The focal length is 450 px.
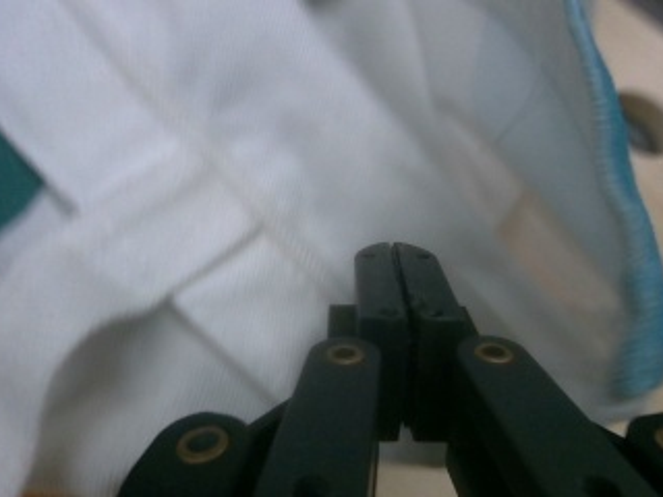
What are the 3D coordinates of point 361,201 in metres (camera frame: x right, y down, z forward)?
(0.012, -0.018, 0.175)

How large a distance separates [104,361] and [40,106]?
11.3 centimetres

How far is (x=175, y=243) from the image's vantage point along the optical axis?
168mm

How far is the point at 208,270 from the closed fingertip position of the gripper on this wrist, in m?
0.078

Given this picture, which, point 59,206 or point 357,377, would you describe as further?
point 59,206

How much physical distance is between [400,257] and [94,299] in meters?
0.114

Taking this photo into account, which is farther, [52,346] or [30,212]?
[30,212]

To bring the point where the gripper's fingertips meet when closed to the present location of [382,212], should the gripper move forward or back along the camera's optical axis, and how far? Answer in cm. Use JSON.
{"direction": "forward", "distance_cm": 6.2}

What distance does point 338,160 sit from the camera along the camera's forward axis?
0.180 metres

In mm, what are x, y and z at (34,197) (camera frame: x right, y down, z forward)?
(-119, -20, 184)

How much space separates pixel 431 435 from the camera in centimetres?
7.7

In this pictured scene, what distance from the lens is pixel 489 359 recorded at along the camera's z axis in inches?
2.66

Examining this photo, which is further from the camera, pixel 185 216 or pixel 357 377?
pixel 185 216

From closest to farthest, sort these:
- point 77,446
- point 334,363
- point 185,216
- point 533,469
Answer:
point 533,469
point 334,363
point 77,446
point 185,216

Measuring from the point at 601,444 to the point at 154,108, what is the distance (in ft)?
0.620

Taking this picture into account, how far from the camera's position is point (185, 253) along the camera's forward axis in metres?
0.166

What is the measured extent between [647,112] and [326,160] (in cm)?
24.7

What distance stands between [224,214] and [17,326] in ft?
0.253

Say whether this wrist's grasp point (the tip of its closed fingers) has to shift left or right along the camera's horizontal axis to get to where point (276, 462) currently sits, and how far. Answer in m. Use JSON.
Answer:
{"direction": "left", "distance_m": 0.019}

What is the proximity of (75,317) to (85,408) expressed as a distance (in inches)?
1.19

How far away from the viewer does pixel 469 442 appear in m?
0.066

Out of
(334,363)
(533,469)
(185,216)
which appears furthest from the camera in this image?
(185,216)

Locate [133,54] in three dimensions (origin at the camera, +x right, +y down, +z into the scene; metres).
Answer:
(-0.083, -0.082, 0.192)

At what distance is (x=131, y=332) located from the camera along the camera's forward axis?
0.160 m

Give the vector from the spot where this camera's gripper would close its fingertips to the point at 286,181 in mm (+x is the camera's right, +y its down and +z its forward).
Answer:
(-30, -33, 65)

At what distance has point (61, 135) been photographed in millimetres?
188

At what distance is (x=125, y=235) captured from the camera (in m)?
0.169
